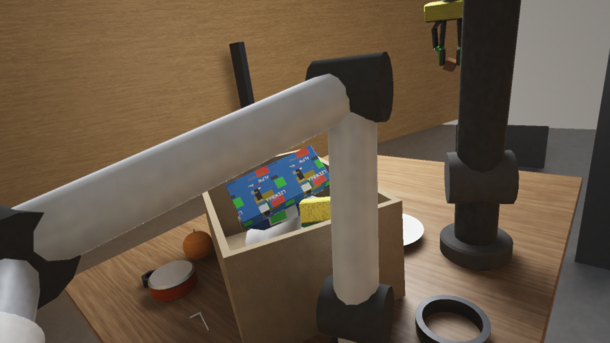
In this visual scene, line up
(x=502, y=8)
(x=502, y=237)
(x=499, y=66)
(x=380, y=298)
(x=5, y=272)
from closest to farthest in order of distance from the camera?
(x=5, y=272) → (x=380, y=298) → (x=502, y=8) → (x=499, y=66) → (x=502, y=237)

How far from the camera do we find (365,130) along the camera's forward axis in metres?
0.325

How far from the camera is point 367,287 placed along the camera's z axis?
1.164 feet

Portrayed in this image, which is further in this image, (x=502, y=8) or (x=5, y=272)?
(x=502, y=8)

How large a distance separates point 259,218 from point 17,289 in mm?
380

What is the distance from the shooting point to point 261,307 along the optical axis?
0.431m

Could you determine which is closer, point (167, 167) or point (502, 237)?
point (167, 167)

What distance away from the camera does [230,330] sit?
510 millimetres

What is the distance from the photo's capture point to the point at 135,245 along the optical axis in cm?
245.9

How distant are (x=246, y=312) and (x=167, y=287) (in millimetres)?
229

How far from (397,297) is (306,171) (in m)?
0.256

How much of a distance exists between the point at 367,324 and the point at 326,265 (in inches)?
4.68

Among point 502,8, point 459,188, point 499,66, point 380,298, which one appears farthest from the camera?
point 459,188

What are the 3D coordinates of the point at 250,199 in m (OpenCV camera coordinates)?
(-0.094, 0.047, 0.562)

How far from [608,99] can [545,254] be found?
127.3 cm

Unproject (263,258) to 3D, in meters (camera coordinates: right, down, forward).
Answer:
(-0.053, 0.109, 0.413)

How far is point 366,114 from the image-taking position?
318 mm

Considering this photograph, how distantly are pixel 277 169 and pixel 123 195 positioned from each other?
359 millimetres

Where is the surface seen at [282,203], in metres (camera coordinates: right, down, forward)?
(-0.038, 0.054, 0.562)

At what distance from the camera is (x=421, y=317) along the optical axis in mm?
456

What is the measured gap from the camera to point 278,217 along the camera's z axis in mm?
598

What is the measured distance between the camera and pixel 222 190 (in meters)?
0.752
